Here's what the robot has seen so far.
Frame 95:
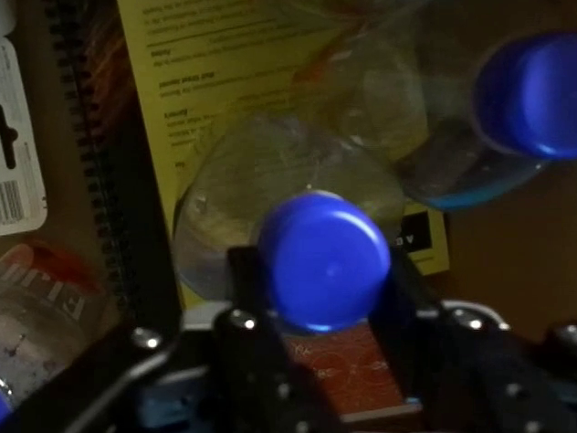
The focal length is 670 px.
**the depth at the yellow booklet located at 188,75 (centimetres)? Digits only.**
32.7

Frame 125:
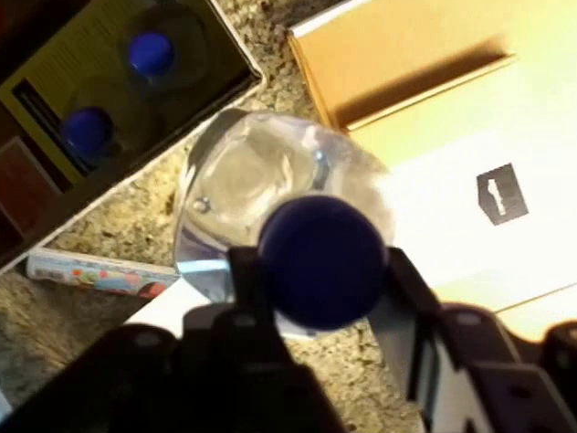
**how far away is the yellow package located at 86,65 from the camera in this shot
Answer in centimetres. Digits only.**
61.6

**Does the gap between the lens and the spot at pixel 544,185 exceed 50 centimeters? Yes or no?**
yes

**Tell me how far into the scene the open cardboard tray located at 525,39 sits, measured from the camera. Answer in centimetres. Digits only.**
65.4

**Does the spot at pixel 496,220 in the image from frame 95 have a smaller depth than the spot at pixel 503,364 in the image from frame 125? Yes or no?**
no

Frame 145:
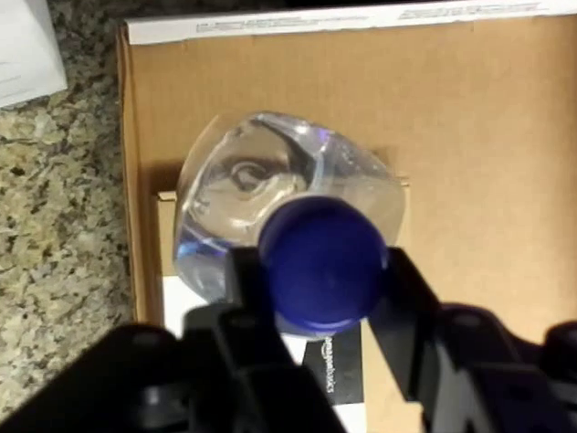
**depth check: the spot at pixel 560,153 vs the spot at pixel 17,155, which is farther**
spot at pixel 560,153

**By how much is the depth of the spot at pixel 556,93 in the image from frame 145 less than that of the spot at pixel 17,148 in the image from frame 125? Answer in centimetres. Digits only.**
15.9

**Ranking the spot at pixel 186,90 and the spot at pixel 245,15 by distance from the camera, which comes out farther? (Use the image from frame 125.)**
spot at pixel 245,15

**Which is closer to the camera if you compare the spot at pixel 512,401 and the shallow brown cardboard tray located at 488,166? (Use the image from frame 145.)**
spot at pixel 512,401

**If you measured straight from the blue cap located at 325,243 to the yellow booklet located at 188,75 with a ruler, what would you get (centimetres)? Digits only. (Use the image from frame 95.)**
19.6

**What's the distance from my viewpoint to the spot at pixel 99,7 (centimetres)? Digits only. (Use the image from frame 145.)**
42.6

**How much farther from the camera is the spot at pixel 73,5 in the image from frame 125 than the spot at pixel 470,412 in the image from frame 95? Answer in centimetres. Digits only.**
52.5

